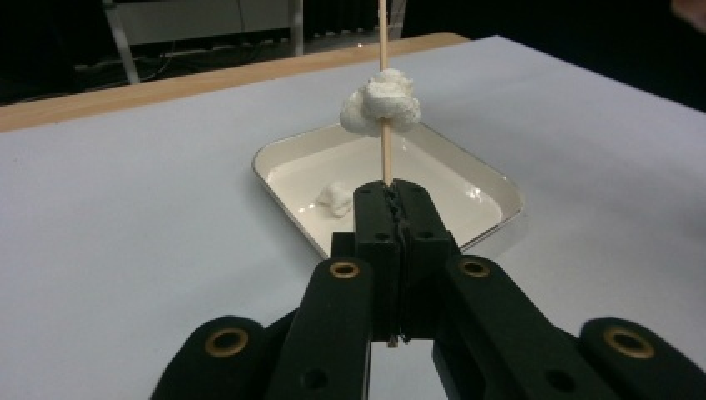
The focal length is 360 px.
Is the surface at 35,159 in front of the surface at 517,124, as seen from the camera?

Yep

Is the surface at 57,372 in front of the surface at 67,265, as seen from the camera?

Yep

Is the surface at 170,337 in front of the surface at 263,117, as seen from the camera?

Yep

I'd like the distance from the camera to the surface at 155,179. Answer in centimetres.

26.1 cm, roughly.

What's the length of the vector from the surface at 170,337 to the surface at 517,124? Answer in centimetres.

Straight line: 34.6 cm.

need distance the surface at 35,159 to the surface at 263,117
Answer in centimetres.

17.5 cm or so.

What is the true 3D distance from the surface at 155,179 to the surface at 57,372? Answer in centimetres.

13.7 cm

